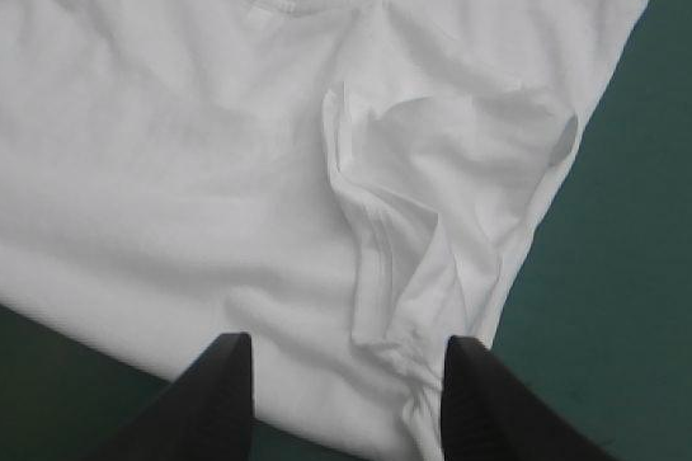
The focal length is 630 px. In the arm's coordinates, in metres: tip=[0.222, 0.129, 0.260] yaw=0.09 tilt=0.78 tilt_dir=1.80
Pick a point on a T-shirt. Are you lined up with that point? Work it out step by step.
T-shirt: at (300, 142)
Where the gripper would land if lowered vertically: (388, 441)
Offset right in the image ≈ -0.046 m
Offset up in the image ≈ 0.153 m
Image right, in the arm's axes = (cos(yaw), sin(yaw)) = (cos(0.09), sin(0.09)) = (0.996, 0.090)
Image up, in the arm's axes = (-sin(yaw), cos(yaw)) = (-0.090, 0.996)
Move = offset right × image right + offset up × image up = -0.046 × (0.996, 0.090) + 0.153 × (-0.090, 0.996) = (-0.060, 0.148) m
New position = tip + move = (0.222, 0.129) + (-0.060, 0.148) = (0.162, 0.277) m
Distance to move = √((-0.060)² + 0.148²) = 0.160 m
Lined up (within 0.02 m)? 0.160 ≥ 0.02, so no
